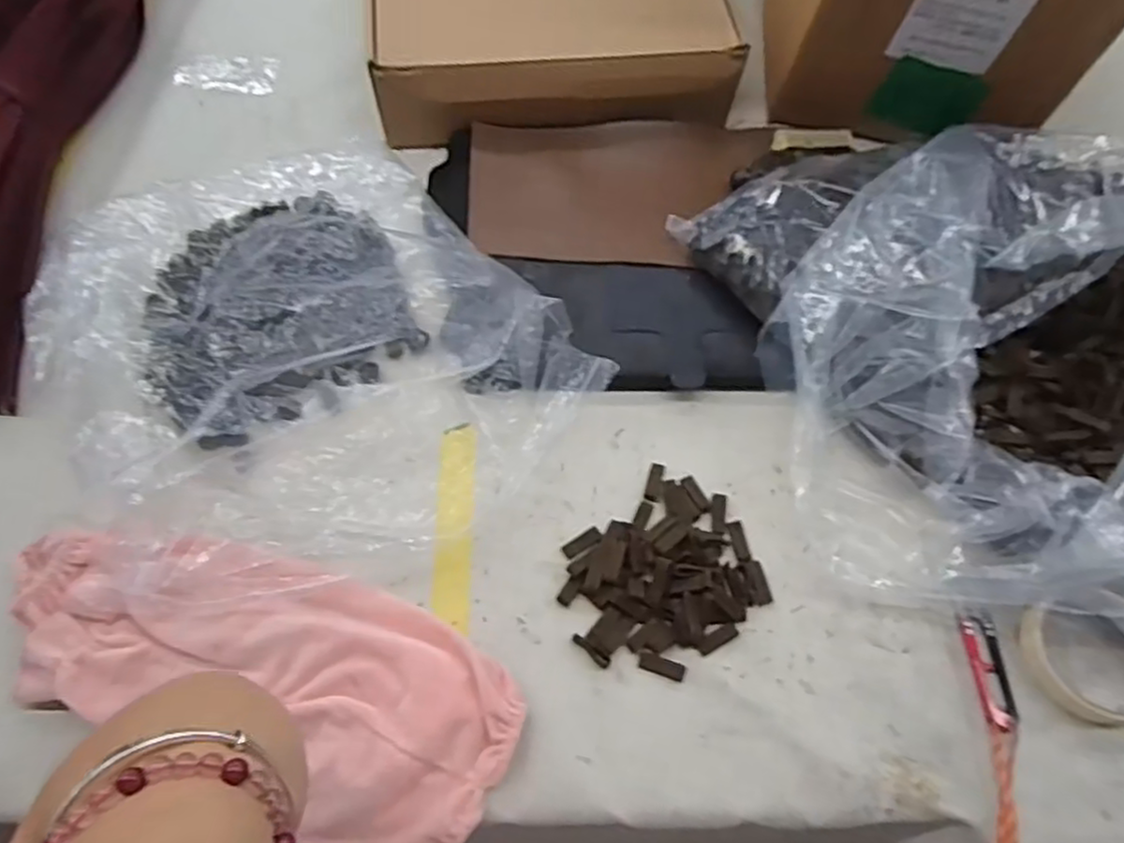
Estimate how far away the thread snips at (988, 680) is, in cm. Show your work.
Edge pixels: (972, 614), (1007, 732)
Real size ~ 8.0 cm
Size in the image = sqrt((1007 - 972)**2 + (732 - 614)**2) = 123 px
Focal length ~ 700 px
Depth = focal length * real size / size in the image = 700 * 8.0 / 123 = 45.5 cm
